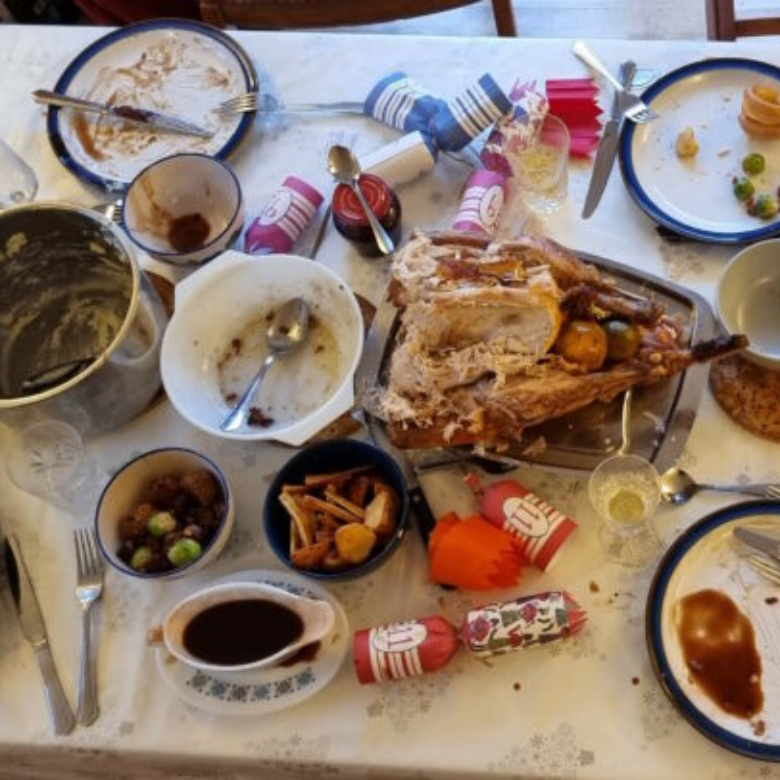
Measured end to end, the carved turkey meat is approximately 34.5 centimetres.
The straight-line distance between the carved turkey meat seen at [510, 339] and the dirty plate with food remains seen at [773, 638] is 38.8 centimetres.
